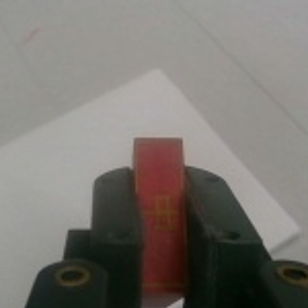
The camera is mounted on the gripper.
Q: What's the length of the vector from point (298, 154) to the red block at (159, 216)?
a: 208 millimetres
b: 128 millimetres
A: b
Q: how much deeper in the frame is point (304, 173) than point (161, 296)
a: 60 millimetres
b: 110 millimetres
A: b
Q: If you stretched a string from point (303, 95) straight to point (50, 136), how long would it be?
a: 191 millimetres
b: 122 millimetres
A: b
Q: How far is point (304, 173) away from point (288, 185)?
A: 10 millimetres
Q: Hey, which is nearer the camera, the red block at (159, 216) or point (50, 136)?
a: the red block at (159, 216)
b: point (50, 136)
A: a
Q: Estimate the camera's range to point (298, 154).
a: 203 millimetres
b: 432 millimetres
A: a
